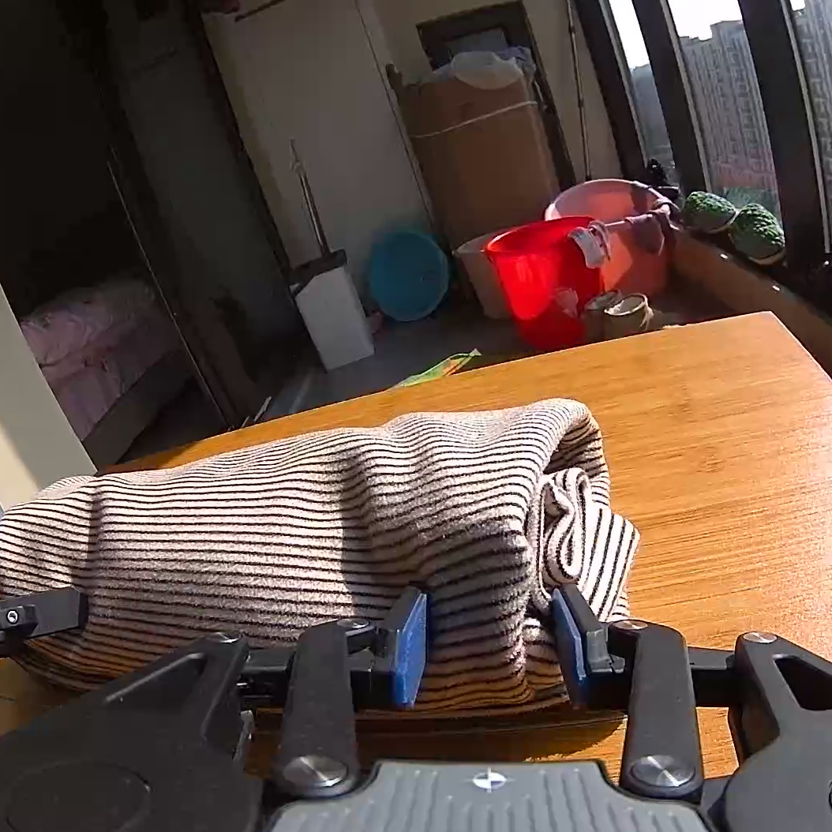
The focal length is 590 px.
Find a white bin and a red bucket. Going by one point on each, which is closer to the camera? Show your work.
White bin: pixel (331, 309), depth ≈ 200.5 cm
Red bucket: pixel (545, 281), depth ≈ 155.6 cm
Compare the depths: 155.6 < 200.5
Answer: red bucket
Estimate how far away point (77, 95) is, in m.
1.181
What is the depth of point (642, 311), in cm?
144.8
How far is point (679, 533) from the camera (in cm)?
22.1
